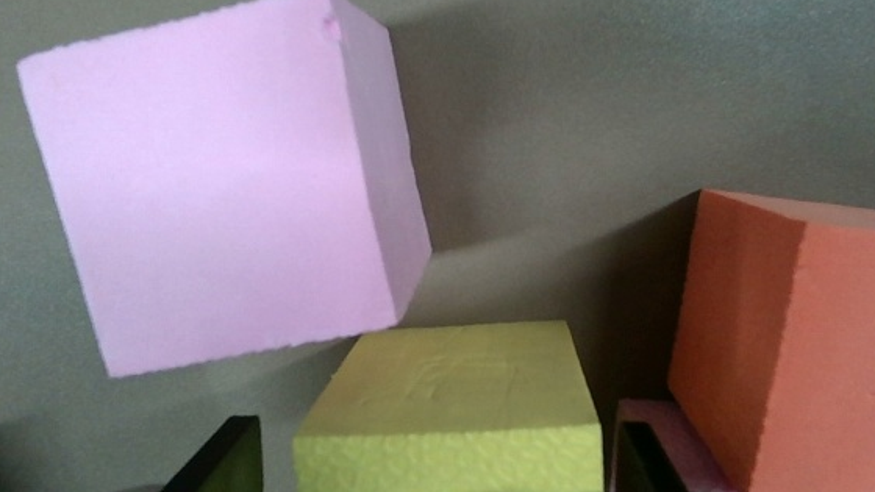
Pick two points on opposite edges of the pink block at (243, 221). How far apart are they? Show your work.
Physical span ≈ 6.2 cm
Edges: (194, 18), (274, 347)
Apparent span = sqrt((274 - 194)^2 + (347 - 18)^2) = 339 px
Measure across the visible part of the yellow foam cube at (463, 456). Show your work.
Physical span ≈ 5.9 cm
Edges: (294, 456), (600, 456)
Apparent span = 600 - 294 = 306 px
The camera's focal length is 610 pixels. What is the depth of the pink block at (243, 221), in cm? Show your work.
Depth = focal length * physical span / apparent span = 610 * 6.2 / 339 = 11.2 cm
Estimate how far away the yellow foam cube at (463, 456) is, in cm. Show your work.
Depth = focal length * physical span / apparent span = 610 * 5.9 / 306 = 11.8 cm
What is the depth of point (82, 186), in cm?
11.2
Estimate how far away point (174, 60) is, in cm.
10.8
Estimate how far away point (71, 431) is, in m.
0.187
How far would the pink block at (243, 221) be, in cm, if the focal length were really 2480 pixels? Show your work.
Depth = focal length * physical span / apparent span = 2480 * 6.2 / 339 = 45.4 cm
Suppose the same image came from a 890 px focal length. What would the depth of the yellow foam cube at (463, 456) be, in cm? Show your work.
Depth = focal length * physical span / apparent span = 890 * 5.9 / 306 = 17.2 cm
